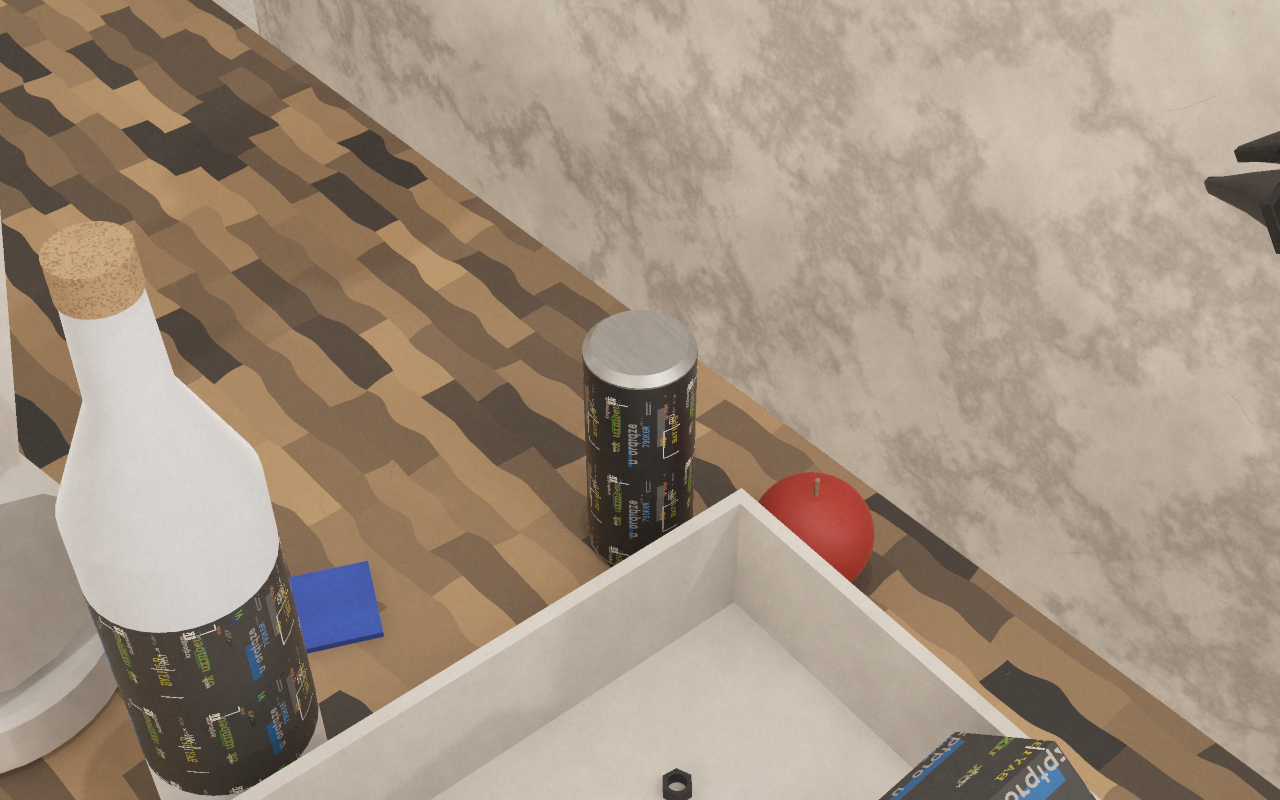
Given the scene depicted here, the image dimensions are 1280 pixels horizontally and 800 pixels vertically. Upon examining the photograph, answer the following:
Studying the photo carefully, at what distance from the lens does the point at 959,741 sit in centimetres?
61.5

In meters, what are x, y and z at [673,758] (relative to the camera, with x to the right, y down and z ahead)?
(0.015, 0.162, 0.735)

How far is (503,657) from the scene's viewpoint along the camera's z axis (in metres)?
0.693

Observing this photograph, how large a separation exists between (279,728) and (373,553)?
168 millimetres

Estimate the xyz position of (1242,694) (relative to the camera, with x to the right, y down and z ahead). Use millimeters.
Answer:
(377, 184, 1017)

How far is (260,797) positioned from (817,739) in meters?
0.253

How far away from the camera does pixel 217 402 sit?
906mm

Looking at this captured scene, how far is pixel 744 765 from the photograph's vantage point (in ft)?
2.402

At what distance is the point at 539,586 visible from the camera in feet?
2.660

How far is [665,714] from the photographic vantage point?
0.752 meters

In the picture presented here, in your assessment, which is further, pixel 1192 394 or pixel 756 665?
pixel 1192 394

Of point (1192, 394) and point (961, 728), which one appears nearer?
point (961, 728)

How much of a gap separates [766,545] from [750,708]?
0.253ft

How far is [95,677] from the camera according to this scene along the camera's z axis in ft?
2.432

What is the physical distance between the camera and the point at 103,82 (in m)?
1.137

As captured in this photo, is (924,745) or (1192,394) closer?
(924,745)

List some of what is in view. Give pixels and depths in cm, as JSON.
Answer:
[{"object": "can", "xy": [638, 429], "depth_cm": 74.3}, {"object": "bottle", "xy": [174, 542], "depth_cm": 57.6}]

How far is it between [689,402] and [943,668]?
16.7 cm
